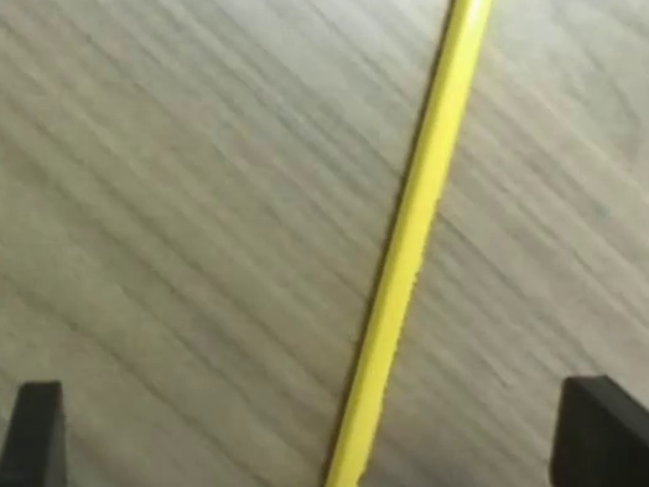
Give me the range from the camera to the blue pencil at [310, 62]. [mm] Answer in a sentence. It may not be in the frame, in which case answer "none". none
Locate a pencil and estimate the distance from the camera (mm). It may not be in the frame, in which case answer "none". [413, 233], 197 millimeters
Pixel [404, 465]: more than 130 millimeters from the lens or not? Yes
